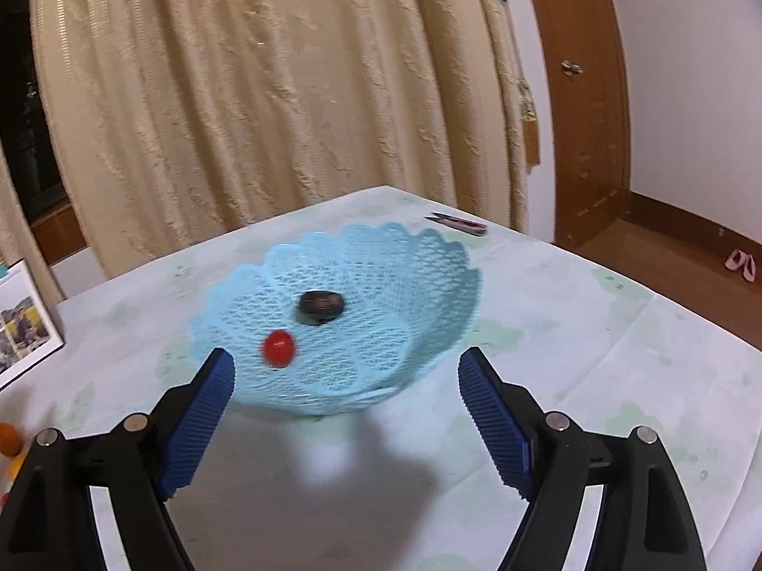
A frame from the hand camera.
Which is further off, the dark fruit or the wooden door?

wooden door

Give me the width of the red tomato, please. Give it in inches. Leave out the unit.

1.0

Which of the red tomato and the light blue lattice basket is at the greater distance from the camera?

light blue lattice basket

